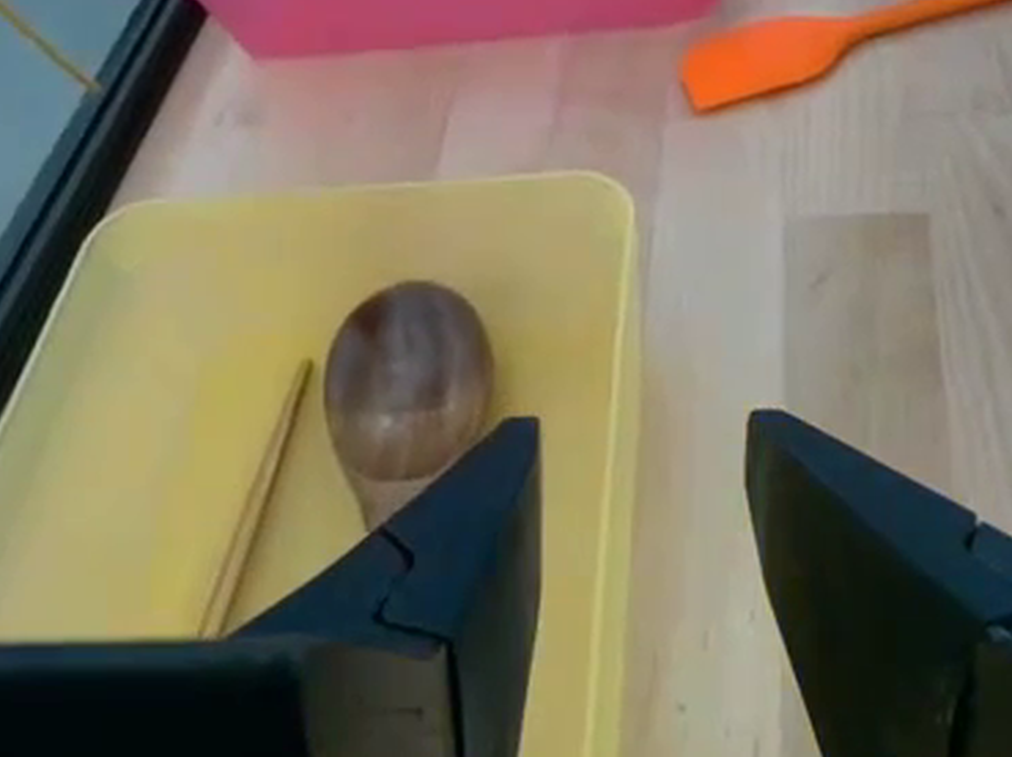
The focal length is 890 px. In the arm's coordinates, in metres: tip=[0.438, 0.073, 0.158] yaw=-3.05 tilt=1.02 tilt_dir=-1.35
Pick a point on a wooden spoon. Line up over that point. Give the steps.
Wooden spoon: pixel (410, 357)
Going straight down, the gripper lands at: (722, 725)
Error right in the picture ≈ -0.080 m
Error up in the picture ≈ 0.096 m
Picture right, in the arm's axes = (cos(yaw), sin(yaw)) = (cos(-3.05), sin(-3.05)) = (-0.996, -0.091)
Picture up, in the arm's axes = (-sin(yaw), cos(yaw)) = (0.091, -0.996)
Move = error right × picture right + error up × picture up = -0.080 × (-0.996, -0.091) + 0.096 × (0.091, -0.996) = (0.088, -0.088) m
Target = tip + move = (0.438, 0.073) + (0.088, -0.088) = (0.526, -0.015) m
Distance to move = √(0.088² + (-0.088)²) = 0.124 m
Lined up to begin with (within 0.02 m)? 0.124 ≥ 0.02, so no
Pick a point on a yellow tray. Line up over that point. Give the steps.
Yellow tray: pixel (212, 289)
Going straight down, the gripper lands at: (722, 725)
Error right in the picture ≈ -0.170 m
Error up in the picture ≈ 0.151 m
Picture right, in the arm's axes = (cos(yaw), sin(yaw)) = (cos(-3.05), sin(-3.05)) = (-0.996, -0.091)
Picture up, in the arm's axes = (-sin(yaw), cos(yaw)) = (0.091, -0.996)
Move = error right × picture right + error up × picture up = -0.170 × (-0.996, -0.091) + 0.151 × (0.091, -0.996) = (0.183, -0.135) m
Target = tip + move = (0.438, 0.073) + (0.183, -0.135) = (0.621, -0.062) m
Distance to move = √(0.183² + (-0.135)²) = 0.227 m
Lined up to begin with (within 0.02 m)? 0.227 ≥ 0.02, so no
